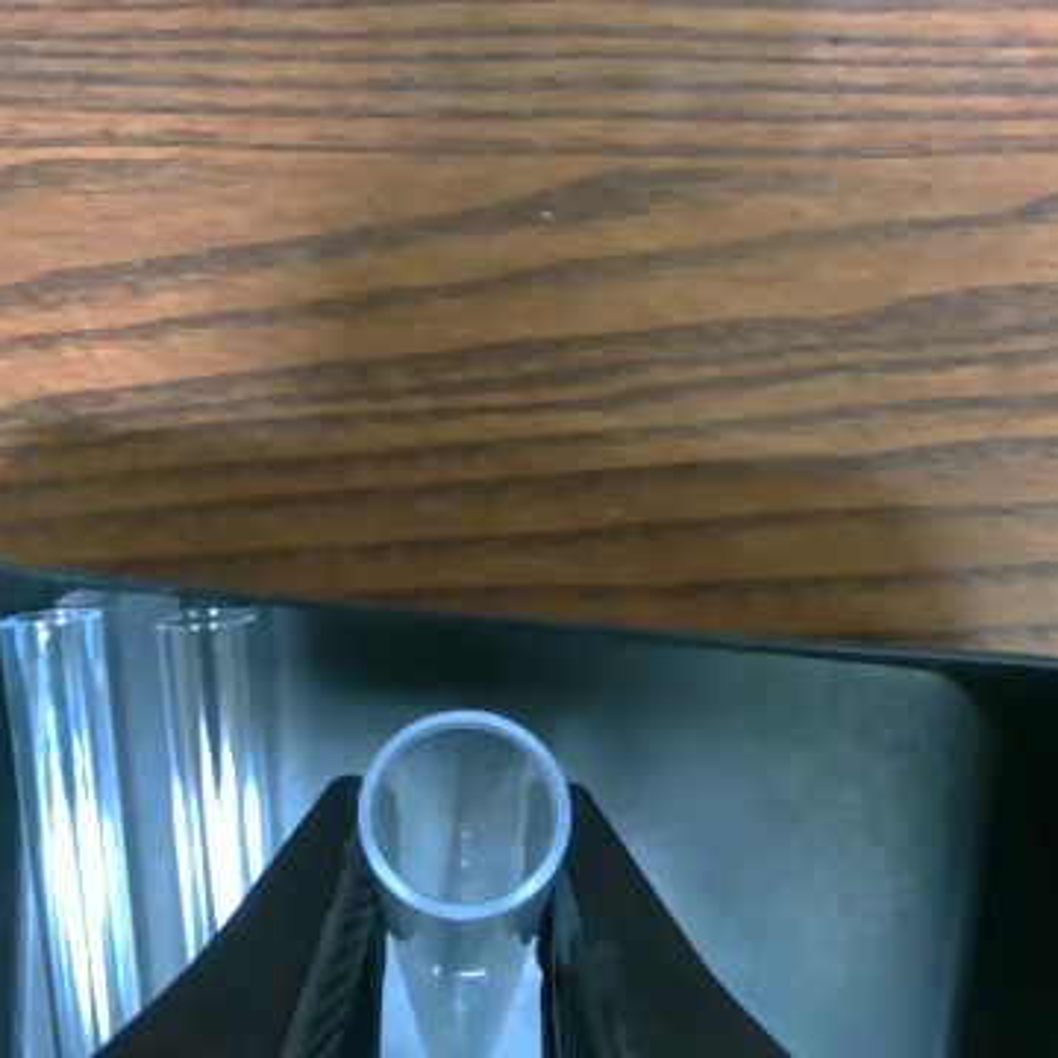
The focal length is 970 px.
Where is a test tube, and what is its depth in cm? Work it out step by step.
Position in the image: (54, 645)
Opposite edges: (25, 838), (121, 826)
Apparent span = sqrt((121 - 25)^2 + (838 - 826)^2) = 97 px
Real span: about 1.7 cm
Distance from the camera = focal length * real span / apparent span = 970 * 1.7 / 97 = 17.0 cm
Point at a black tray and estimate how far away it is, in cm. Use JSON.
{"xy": [921, 824], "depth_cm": 15.8}
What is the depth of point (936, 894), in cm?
15.8
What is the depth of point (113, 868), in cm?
17.3
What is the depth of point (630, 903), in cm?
7.6
